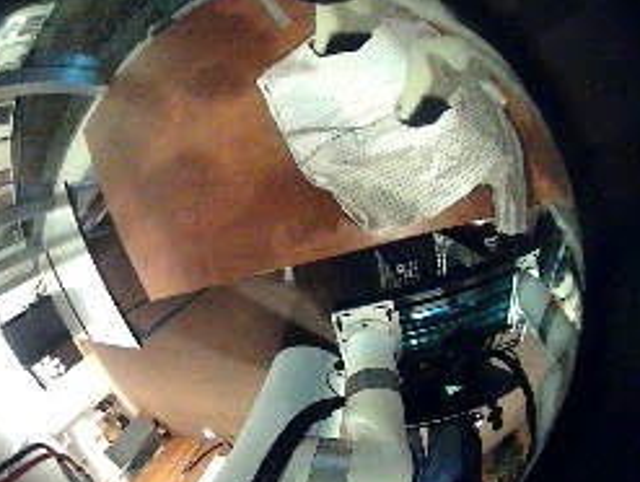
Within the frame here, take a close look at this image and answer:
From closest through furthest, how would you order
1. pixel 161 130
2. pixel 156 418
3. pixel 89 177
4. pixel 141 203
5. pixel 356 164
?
1. pixel 356 164
2. pixel 161 130
3. pixel 141 203
4. pixel 89 177
5. pixel 156 418

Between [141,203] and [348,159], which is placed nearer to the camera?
[348,159]

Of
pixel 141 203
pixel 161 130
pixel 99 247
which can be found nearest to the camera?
pixel 161 130

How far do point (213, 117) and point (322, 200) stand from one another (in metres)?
0.234

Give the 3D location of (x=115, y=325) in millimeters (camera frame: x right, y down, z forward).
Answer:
(-846, 341, 455)

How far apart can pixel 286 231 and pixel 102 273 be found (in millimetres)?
751

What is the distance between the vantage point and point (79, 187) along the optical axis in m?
0.387

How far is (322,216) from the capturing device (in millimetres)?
316

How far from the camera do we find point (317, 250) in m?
0.328

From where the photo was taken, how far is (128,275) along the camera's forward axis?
1.295 metres

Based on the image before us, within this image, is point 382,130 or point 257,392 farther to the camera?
point 257,392

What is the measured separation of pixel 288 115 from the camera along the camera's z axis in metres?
0.279

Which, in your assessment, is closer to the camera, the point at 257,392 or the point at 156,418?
the point at 257,392

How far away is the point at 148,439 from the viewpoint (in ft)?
5.732

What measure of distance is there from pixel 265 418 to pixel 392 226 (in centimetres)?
95.7

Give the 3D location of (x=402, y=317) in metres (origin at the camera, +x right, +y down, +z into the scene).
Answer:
(0.183, 0.148, 0.400)

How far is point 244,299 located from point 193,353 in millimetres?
1031

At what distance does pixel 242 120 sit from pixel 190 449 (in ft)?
18.153

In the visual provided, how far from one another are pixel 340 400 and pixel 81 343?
22.464 feet

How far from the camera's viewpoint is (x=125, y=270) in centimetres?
128.4

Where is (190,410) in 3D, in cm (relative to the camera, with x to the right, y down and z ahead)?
(-176.4, 264.8, 178.5)

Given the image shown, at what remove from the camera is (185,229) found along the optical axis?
331 millimetres

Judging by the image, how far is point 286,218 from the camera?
0.319 m
